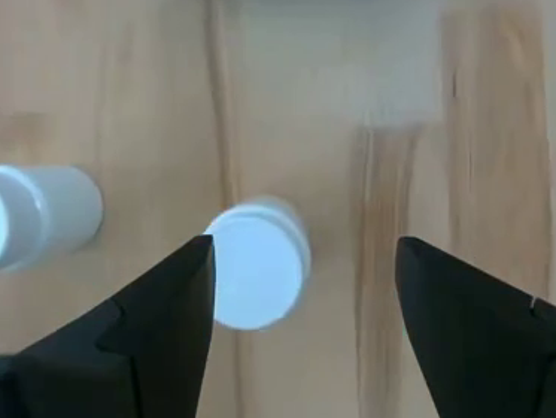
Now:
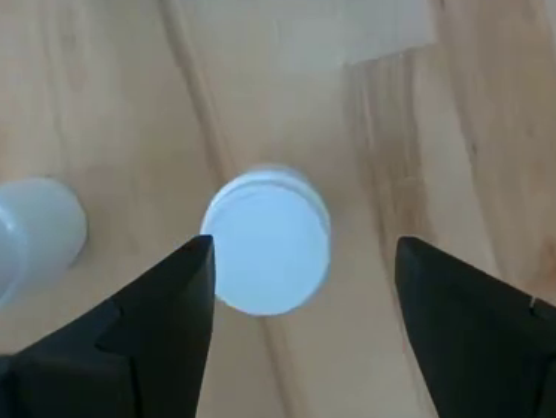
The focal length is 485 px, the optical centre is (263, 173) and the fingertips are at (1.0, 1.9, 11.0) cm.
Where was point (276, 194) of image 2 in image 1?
[268, 230]
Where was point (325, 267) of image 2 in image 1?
[297, 299]
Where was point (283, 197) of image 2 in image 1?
[274, 234]
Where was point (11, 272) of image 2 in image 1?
[31, 243]
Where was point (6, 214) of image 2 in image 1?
[38, 193]
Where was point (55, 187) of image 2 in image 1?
[83, 178]
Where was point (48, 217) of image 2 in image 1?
[71, 203]
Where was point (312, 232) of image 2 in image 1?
[290, 267]
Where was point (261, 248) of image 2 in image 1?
[245, 271]
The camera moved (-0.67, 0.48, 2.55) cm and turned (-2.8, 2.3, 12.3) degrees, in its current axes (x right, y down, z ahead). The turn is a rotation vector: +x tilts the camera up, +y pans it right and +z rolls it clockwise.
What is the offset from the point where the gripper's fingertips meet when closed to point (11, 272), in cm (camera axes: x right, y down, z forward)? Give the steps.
In image 1: (31, 243)
Lens distortion: small, but the point shifts too little to triangulate reliably
Estimated depth ≈ 15.9 cm
Right of the camera = (x - centre x) × depth / focal length = (11 - 263) × 15.9 / 485 = -8.3 cm
Down from the camera = (y - centre y) × depth / focal length = (272 - 173) × 15.9 / 485 = 3.2 cm
From the fingertips = (right, down, depth) - fingertips = (-8.3, 3.2, 15.9) - (1.0, 1.9, 11.0) = (-9.3, 1.3, 4.9) cm
Between the fingers? no
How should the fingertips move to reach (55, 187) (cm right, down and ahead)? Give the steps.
In image 1: (83, 178)
Lens distortion: small
Corrected for the turn = (83, 178) rotated by (2.8, -2.3, -12.3) degrees = (64, 195)
Disparity in x = 64 - 55 = 9 px, too small to triangulate
Estimated depth ≈ 21.7 cm
Right of the camera = (x - centre x) × depth / focal length = (55 - 263) × 21.7 / 485 = -9.3 cm
Down from the camera = (y - centre y) × depth / focal length = (187 - 173) × 21.7 / 485 = 0.6 cm
From the fingertips = (right, down, depth) - fingertips = (-9.3, 0.6, 21.7) - (1.0, 1.9, 11.0) = (-10.3, -1.3, 10.7) cm
Between the fingers? no
